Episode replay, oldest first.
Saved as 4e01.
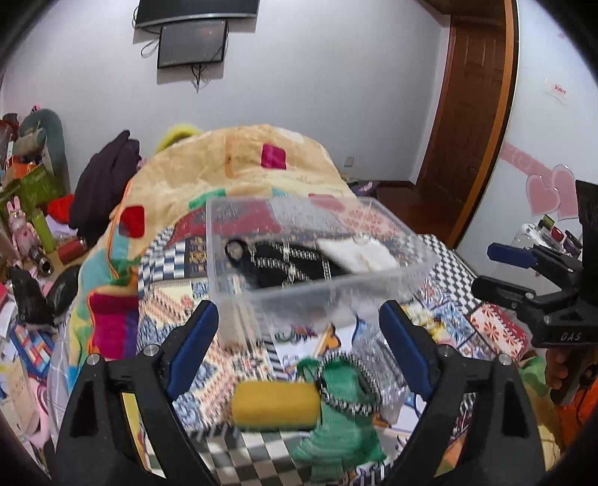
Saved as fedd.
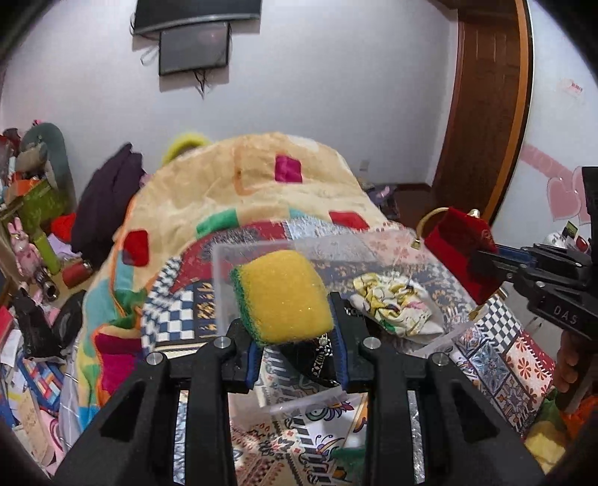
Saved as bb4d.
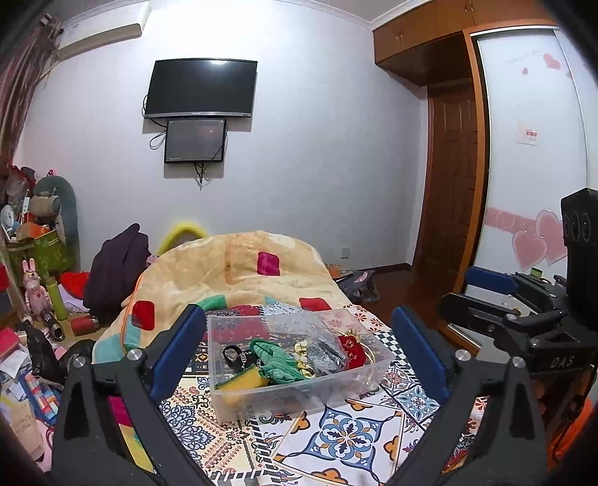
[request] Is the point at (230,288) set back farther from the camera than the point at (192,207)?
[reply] Nope
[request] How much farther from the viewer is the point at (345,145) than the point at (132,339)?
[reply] Approximately 126.3 centimetres
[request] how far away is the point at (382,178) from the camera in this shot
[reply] Approximately 194.6 centimetres
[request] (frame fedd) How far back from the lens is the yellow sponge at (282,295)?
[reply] Approximately 8.5 centimetres
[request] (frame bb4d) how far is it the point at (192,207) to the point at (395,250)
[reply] Approximately 196.2 centimetres
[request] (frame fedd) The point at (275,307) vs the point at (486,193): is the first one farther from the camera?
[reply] Nope
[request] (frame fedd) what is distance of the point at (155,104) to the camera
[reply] Approximately 97.4 centimetres
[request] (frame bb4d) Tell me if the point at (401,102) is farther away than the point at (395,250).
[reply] Nope
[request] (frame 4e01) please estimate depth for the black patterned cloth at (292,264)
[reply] Approximately 26.4 centimetres
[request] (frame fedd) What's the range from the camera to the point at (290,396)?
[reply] Approximately 17.3 centimetres
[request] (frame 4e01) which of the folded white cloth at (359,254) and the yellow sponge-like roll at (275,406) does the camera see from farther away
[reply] The folded white cloth
